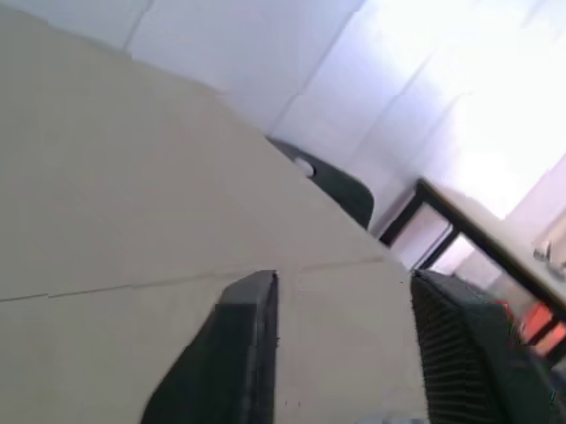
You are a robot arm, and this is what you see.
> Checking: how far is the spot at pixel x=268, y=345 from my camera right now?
0.08 m.
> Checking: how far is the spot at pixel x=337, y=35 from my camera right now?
0.96 m.
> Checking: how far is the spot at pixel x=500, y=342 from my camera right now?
0.07 m.
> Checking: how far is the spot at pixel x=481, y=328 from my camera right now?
0.07 m.
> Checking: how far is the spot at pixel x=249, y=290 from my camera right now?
0.08 m.
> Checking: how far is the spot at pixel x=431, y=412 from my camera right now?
0.09 m.
